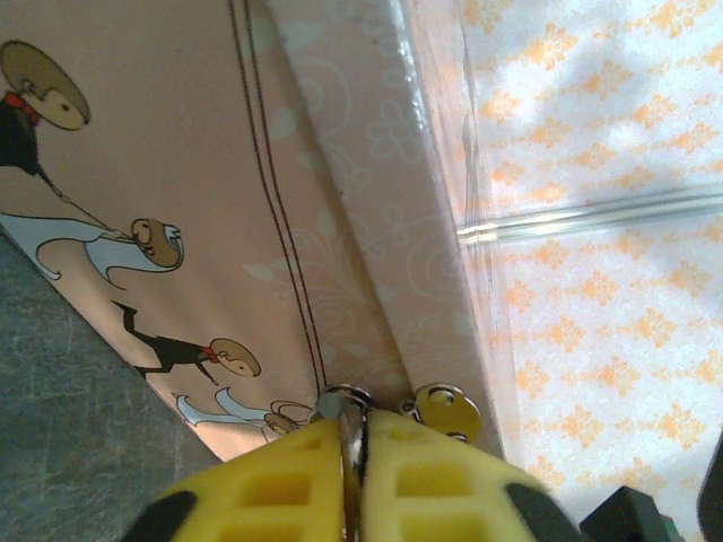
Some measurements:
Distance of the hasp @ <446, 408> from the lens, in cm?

9.0 centimetres.

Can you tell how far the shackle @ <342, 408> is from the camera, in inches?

3.6 inches.

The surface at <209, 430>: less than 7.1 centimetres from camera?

No.

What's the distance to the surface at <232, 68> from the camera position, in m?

0.061 metres.

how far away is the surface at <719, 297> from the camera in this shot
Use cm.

65.1 centimetres.

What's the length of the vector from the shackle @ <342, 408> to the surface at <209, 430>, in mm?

55 millimetres.

